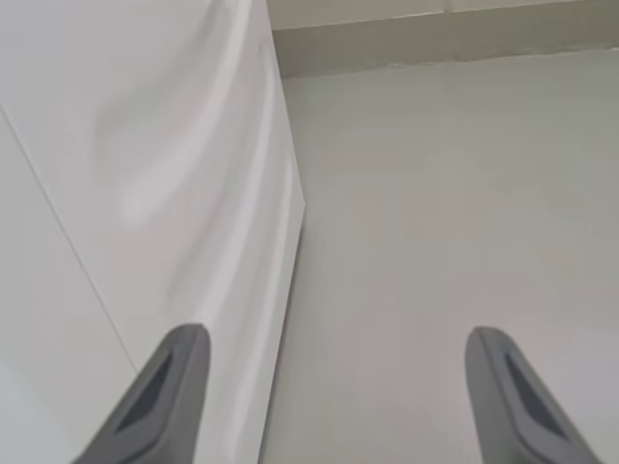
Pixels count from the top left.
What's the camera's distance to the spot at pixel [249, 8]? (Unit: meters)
~0.553m
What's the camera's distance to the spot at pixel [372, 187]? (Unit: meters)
~0.773m
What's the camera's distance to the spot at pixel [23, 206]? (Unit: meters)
~0.223m
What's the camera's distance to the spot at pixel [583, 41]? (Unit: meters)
~0.927m
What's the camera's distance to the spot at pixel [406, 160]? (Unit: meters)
~0.807m
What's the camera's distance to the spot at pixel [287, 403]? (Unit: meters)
~0.538m
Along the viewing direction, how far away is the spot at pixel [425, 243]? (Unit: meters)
~0.678m
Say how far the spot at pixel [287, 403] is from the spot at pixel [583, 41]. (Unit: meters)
~0.696m
